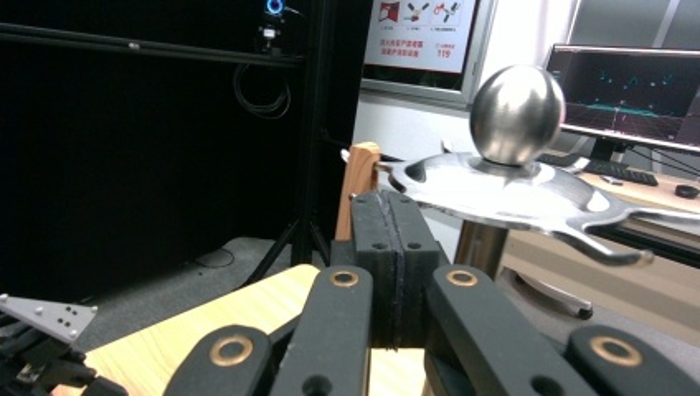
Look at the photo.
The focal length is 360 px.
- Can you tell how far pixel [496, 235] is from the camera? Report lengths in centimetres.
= 14.2
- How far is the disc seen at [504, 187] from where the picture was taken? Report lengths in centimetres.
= 12.0
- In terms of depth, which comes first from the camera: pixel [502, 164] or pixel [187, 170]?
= pixel [502, 164]
